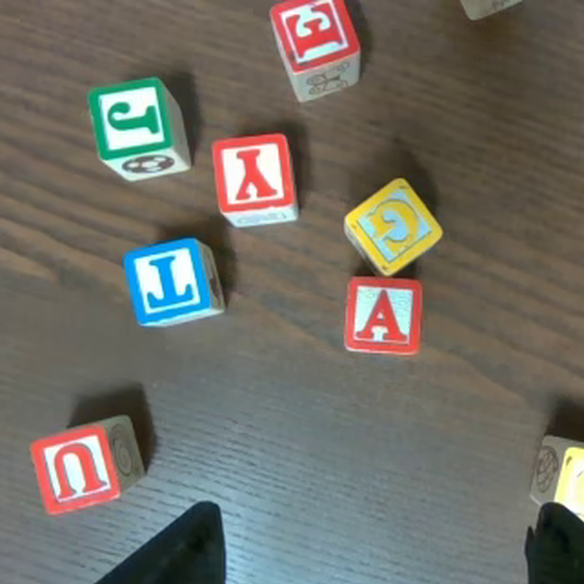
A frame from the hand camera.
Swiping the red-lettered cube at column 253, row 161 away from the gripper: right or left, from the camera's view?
left
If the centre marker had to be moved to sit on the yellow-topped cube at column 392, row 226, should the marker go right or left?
right
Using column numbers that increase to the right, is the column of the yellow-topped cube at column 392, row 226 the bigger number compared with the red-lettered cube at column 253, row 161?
yes
